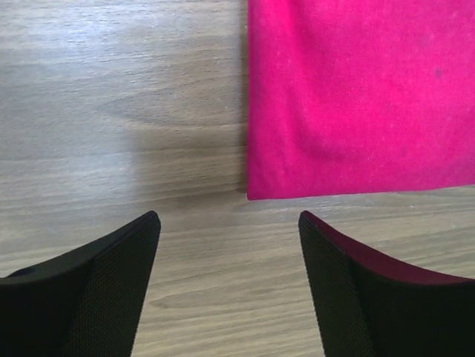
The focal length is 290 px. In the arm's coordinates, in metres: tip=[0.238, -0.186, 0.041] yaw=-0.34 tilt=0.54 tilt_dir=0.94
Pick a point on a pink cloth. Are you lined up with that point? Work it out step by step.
Pink cloth: pixel (361, 89)
Spot straight below the gripper: (221, 189)
Offset right in the image ≈ 0.083 m
Offset up in the image ≈ 0.058 m
Image right, in the arm's axes = (cos(yaw), sin(yaw)) = (cos(-0.34), sin(-0.34)) = (0.943, -0.333)
Image up, in the arm's axes = (-sin(yaw), cos(yaw)) = (0.333, 0.943)
Move = offset right * image right + offset up * image up = 0.083 * (0.943, -0.333) + 0.058 * (0.333, 0.943) = (0.098, 0.027) m
Target = tip + move = (0.238, -0.186) + (0.098, 0.027) = (0.336, -0.159) m
Length of the move = sqrt(0.098^2 + 0.027^2) = 0.102 m
Lined up (within 0.02 m)? 0.102 >= 0.02, so no
